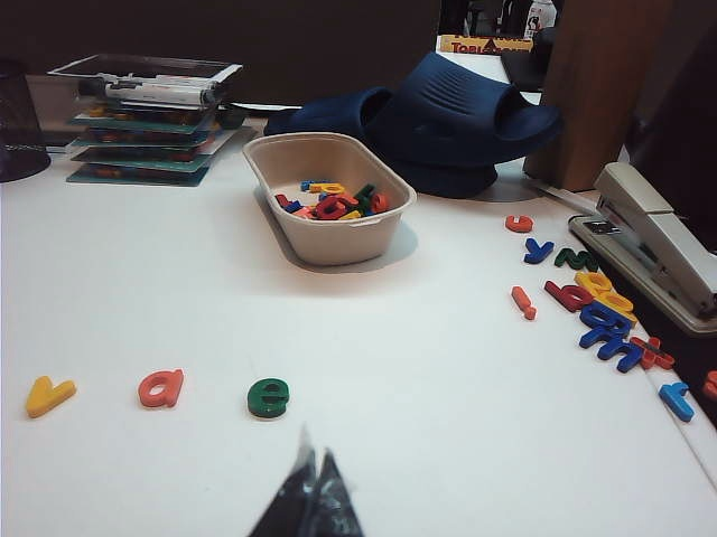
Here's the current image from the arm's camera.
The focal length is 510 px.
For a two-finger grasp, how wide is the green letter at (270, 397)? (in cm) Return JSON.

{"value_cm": 2.3}

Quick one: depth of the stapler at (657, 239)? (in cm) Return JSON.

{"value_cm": 37.2}

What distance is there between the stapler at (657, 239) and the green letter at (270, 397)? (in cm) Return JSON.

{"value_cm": 29.4}

